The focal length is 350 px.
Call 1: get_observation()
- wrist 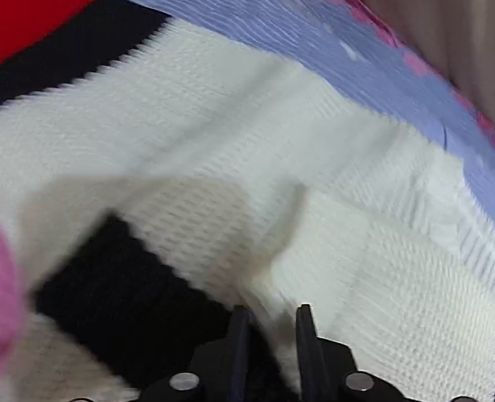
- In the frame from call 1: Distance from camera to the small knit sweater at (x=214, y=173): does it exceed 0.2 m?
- No
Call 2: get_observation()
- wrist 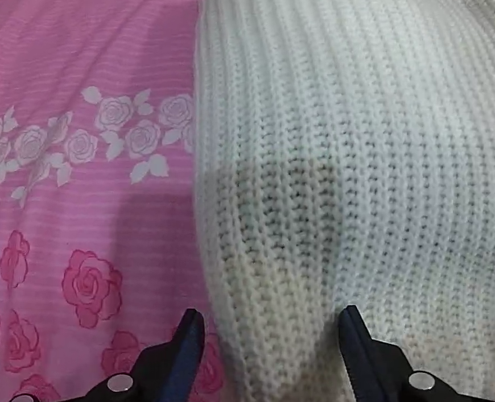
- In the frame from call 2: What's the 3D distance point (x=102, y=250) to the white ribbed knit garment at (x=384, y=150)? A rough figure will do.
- 0.13 m
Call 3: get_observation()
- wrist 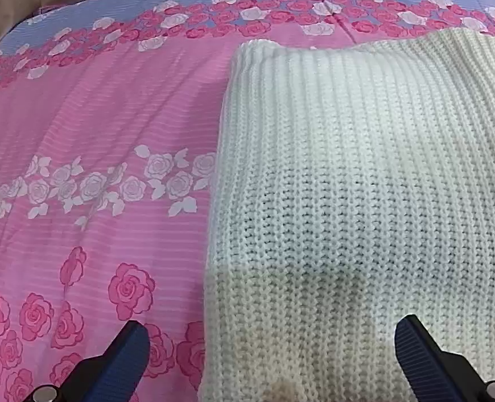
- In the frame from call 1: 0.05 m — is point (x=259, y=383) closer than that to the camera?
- No
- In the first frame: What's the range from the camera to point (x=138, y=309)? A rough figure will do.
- 0.12 m
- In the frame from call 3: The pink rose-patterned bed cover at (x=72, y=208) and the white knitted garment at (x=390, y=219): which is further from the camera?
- The pink rose-patterned bed cover
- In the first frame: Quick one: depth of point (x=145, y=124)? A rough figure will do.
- 0.17 m
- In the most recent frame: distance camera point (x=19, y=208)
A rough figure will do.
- 0.26 m
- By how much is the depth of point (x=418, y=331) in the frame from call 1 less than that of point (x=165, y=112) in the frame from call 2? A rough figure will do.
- 0.04 m
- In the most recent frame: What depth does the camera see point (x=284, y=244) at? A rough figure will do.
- 0.16 m
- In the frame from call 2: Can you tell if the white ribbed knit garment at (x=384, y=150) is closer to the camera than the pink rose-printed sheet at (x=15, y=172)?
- Yes
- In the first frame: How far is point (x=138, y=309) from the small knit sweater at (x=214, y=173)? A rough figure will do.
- 0.07 m
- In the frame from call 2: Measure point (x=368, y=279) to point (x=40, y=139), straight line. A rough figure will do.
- 0.19 m
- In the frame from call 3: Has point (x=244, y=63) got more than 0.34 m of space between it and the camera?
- No
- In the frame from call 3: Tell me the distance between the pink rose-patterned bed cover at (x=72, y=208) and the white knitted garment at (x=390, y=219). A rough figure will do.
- 0.23 m
